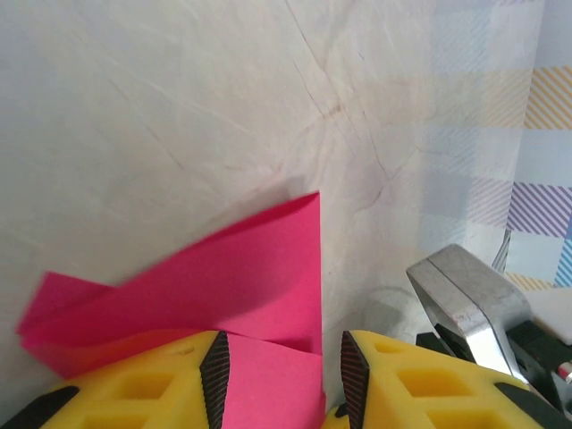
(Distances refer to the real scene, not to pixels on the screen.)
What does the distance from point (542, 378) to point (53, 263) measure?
0.130 metres

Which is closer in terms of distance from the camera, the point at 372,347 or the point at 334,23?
the point at 372,347

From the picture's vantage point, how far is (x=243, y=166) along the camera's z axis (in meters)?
0.094

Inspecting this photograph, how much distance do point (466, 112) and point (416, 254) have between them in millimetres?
112

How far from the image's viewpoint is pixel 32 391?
0.211 ft

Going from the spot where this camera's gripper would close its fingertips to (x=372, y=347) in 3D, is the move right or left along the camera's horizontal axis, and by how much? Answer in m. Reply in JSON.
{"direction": "right", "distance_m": 0.020}

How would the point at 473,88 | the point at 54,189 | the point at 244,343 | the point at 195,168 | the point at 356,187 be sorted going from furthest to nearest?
the point at 473,88 > the point at 356,187 > the point at 244,343 > the point at 195,168 > the point at 54,189

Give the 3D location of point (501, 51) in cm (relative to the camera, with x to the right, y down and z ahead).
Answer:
(19.0, -14.1, 29.8)

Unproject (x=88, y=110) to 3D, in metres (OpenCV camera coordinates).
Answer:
(-0.034, -0.019, 0.062)

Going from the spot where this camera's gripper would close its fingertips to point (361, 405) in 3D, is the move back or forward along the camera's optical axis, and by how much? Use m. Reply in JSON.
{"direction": "back", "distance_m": 0.020}

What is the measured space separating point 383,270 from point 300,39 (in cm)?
12.7

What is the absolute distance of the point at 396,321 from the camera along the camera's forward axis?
219mm

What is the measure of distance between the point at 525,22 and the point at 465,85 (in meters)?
0.199

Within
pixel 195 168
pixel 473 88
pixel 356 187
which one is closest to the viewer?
pixel 195 168

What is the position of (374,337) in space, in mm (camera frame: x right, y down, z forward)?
(22, 29, 83)

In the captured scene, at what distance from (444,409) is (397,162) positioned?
0.437 feet

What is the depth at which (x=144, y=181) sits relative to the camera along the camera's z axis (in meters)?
0.073

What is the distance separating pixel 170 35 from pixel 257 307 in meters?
0.073

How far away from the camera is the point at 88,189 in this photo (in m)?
0.065

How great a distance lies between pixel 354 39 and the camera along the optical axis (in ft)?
0.404

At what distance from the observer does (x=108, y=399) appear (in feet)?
0.196

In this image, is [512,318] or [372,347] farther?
[512,318]

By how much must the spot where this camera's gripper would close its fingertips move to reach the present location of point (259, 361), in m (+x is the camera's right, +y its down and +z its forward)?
(-0.007, 0.010, 0.015)

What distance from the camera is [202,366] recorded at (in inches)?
2.74

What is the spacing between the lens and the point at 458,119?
0.237 m

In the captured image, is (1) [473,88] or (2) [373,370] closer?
(2) [373,370]

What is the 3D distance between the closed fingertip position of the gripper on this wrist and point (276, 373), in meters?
0.027
